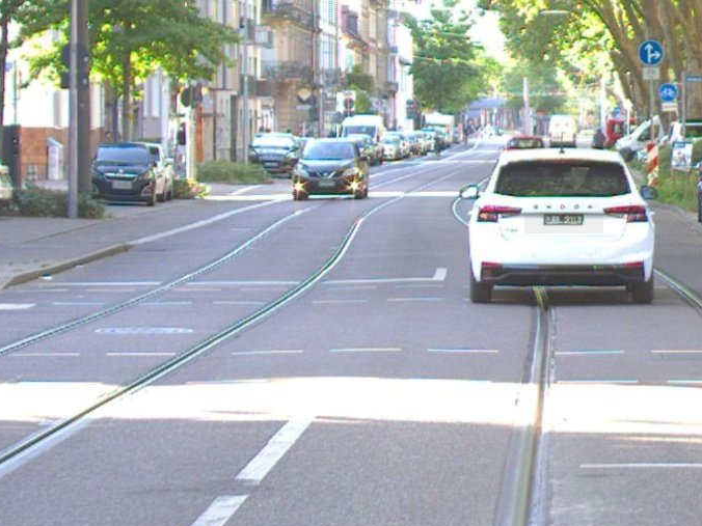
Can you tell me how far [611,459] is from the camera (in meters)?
17.0

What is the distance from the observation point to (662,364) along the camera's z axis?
2420 centimetres

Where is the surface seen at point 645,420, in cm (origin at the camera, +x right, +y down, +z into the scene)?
(162, 87, 1953)

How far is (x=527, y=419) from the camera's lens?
19438mm

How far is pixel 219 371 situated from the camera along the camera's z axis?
77.8 ft

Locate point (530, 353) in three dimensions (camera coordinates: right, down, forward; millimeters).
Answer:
(1284, 644, 25521)

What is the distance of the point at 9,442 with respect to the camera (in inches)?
727

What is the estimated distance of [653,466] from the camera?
1672cm

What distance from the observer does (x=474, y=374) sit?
23.2m

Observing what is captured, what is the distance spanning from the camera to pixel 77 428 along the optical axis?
62.9ft

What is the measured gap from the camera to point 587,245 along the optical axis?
31.8m
